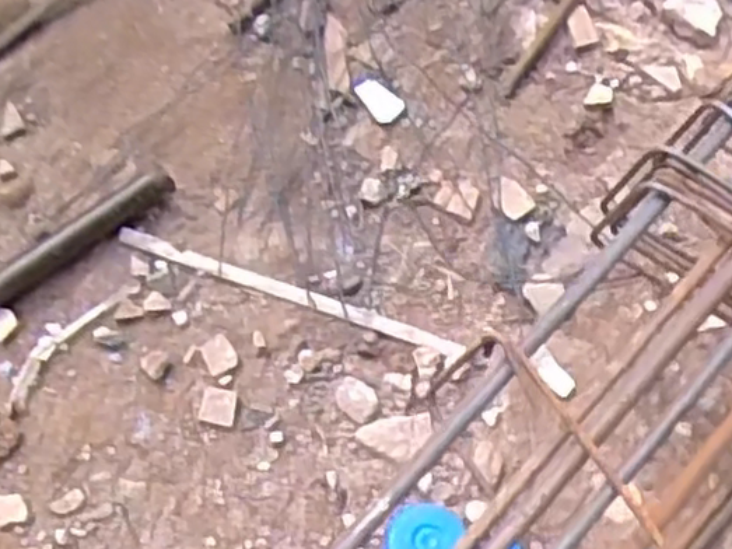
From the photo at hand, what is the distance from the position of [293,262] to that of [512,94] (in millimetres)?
239

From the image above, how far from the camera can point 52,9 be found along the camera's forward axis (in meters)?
0.806

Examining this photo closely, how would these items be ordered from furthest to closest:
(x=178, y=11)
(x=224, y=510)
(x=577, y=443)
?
1. (x=178, y=11)
2. (x=224, y=510)
3. (x=577, y=443)

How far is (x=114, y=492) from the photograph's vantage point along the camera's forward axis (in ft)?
2.151

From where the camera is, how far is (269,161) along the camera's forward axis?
2.490 feet

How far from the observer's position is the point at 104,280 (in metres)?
0.706

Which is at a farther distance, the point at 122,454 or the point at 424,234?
the point at 424,234

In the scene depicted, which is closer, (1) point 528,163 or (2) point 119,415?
(2) point 119,415

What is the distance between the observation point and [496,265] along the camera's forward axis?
0.738m

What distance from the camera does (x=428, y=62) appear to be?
0.810 metres

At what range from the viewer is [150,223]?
0.727 meters

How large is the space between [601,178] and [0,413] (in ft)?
1.572

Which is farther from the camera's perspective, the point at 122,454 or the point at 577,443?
the point at 122,454

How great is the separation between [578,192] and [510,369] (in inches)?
11.75

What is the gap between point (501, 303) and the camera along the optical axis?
724 millimetres

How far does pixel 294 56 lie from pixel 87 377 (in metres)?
0.304

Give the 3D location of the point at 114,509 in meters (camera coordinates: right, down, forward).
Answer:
(-0.167, 0.155, 0.652)

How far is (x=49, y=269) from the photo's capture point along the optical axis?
69.2 cm

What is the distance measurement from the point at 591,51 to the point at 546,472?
0.454 metres

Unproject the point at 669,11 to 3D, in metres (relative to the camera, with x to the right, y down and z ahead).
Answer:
(0.261, -0.226, 0.851)

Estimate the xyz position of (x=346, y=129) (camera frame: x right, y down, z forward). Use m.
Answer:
(-0.015, -0.114, 0.778)

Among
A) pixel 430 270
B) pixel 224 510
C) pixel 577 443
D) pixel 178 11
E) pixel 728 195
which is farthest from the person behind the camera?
pixel 178 11

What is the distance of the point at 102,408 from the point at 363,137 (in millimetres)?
286
